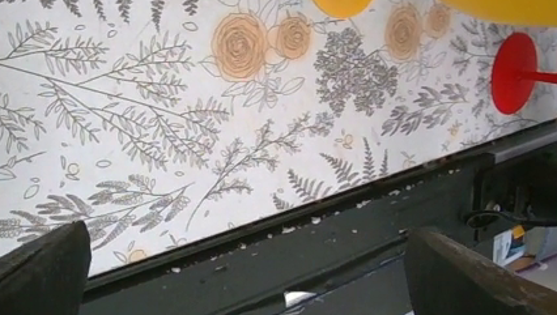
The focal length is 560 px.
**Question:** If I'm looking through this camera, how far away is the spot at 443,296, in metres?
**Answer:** 0.122

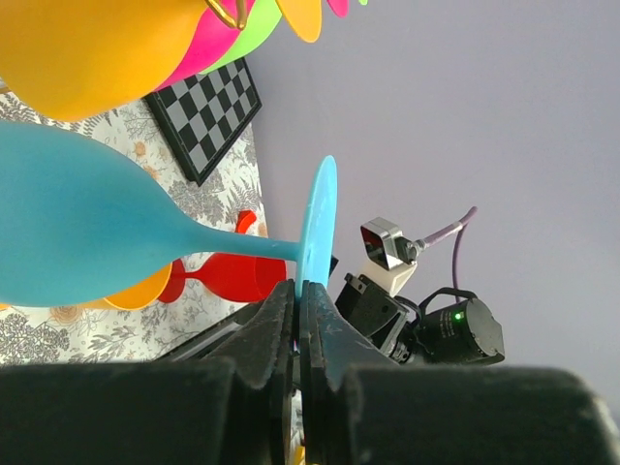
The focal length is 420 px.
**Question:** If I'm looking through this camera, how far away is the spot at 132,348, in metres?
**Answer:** 0.515

